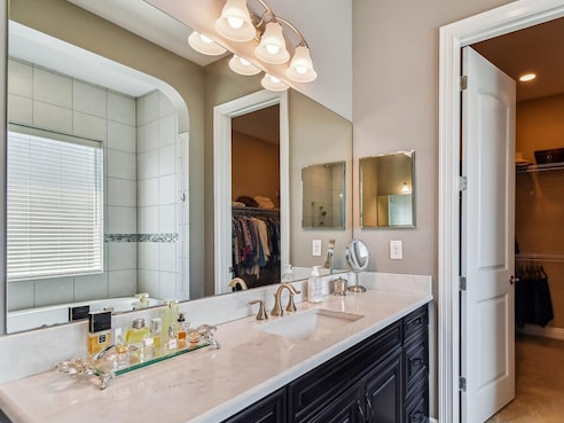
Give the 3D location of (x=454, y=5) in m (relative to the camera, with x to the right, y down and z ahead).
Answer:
(1.03, -1.23, 2.04)

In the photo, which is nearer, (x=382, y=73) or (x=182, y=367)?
(x=182, y=367)

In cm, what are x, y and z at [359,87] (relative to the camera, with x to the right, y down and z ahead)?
(55, -87, 243)

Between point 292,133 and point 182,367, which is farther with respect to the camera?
point 292,133

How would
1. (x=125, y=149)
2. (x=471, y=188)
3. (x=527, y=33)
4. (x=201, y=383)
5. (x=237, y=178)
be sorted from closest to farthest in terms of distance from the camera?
1. (x=201, y=383)
2. (x=125, y=149)
3. (x=237, y=178)
4. (x=471, y=188)
5. (x=527, y=33)

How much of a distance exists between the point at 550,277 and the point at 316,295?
141 inches

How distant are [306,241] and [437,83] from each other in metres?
1.25

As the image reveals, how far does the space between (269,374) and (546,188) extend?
435 cm

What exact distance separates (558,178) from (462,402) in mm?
3180

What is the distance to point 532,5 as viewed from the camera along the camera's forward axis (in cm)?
176

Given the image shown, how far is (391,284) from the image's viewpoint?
7.26ft

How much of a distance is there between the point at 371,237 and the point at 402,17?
4.77ft

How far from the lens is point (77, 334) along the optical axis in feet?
3.54

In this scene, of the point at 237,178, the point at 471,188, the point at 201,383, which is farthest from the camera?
the point at 471,188

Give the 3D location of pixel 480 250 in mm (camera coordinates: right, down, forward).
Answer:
(1253, 246, 2106)

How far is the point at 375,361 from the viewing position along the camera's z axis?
4.78 ft

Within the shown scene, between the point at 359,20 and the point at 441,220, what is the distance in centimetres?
153

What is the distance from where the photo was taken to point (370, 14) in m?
2.41

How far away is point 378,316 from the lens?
5.16 feet

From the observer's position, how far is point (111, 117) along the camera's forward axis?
1269 mm

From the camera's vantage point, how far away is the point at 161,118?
4.64 feet

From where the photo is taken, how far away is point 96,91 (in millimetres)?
1229
